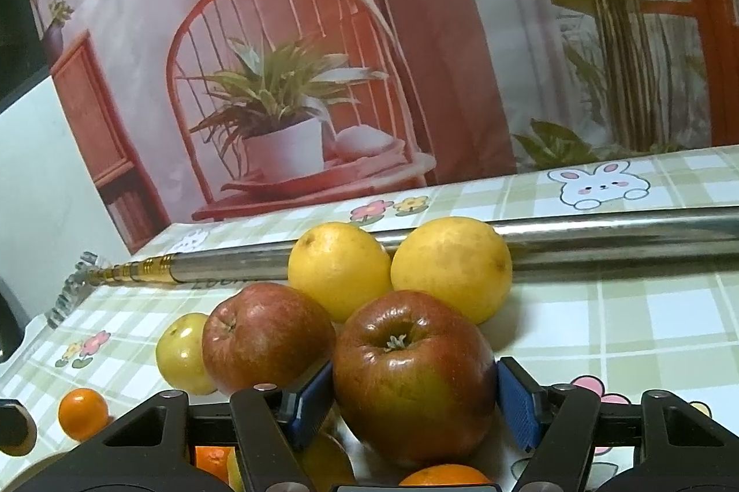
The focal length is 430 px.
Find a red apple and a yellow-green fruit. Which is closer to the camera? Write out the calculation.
Red apple: at (414, 371), depth ≈ 12.0 cm
Yellow-green fruit: at (456, 259), depth ≈ 19.3 cm
Compare the depths: 12.0 < 19.3
Closer to the camera: red apple
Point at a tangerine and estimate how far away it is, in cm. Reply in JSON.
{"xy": [446, 473], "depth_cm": 11.6}
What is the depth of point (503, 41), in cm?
48.9
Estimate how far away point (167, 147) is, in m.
0.674
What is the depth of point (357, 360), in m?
0.126
